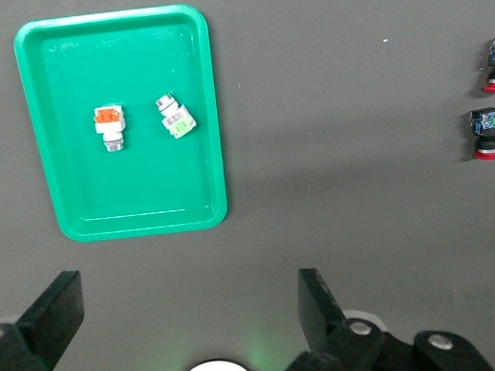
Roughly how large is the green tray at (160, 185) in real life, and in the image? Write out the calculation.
Actual size: about 32.9 cm
Edges: (108, 12), (134, 235)
Size in pixels = sqrt((134 - 108)^2 + (235 - 12)^2) = 225 px
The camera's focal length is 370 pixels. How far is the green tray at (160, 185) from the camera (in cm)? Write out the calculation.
Distance = focal length * actual size / size in pixels = 370 * 32.9 / 225 = 54.1 cm
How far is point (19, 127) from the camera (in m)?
0.555
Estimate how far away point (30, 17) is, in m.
0.512
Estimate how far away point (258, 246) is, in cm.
62.3
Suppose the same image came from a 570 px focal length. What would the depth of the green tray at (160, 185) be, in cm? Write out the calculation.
Distance = focal length * actual size / size in pixels = 570 * 32.9 / 225 = 83.3 cm
